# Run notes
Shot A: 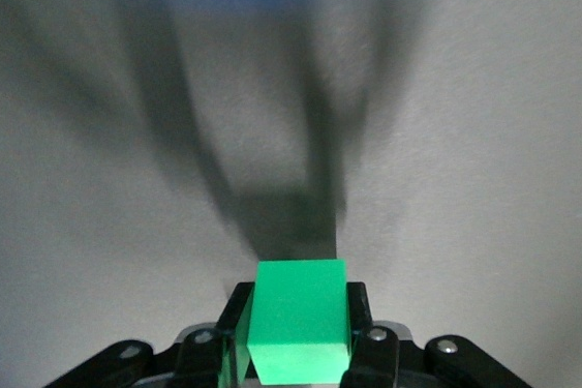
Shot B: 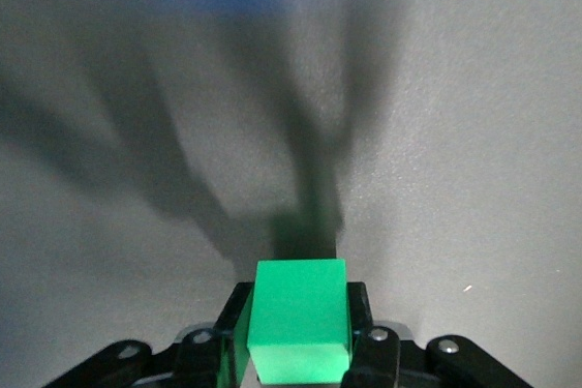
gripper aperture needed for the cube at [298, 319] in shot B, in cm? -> 3.4 cm
